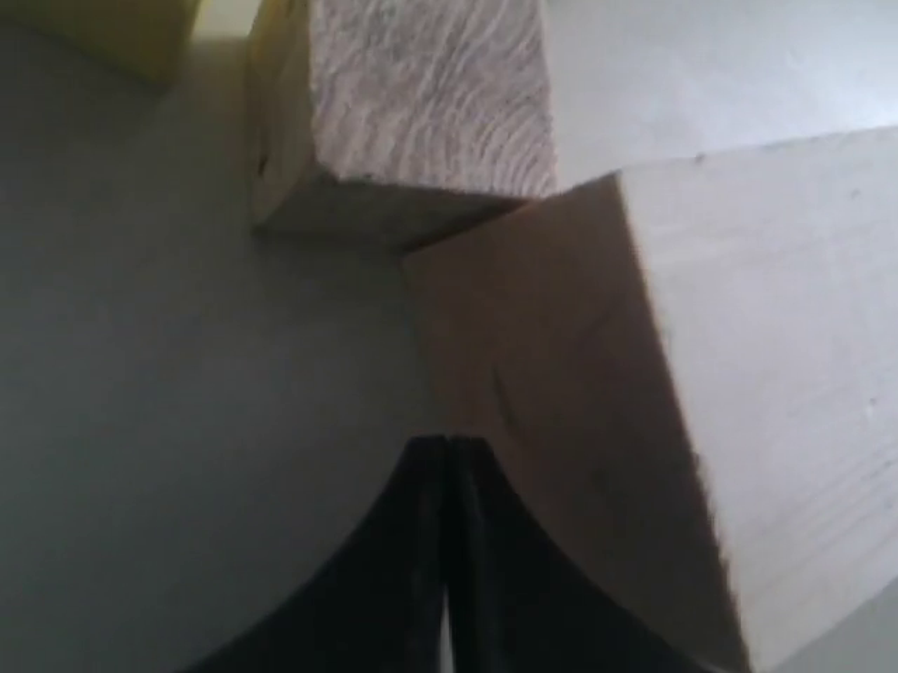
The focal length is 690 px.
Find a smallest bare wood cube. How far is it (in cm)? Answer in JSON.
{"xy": [400, 122], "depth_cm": 11.9}
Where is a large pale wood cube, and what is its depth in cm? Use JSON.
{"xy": [665, 340], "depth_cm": 10.6}
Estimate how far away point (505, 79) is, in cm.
13.1
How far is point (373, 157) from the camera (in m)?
0.116
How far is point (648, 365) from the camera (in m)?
0.109
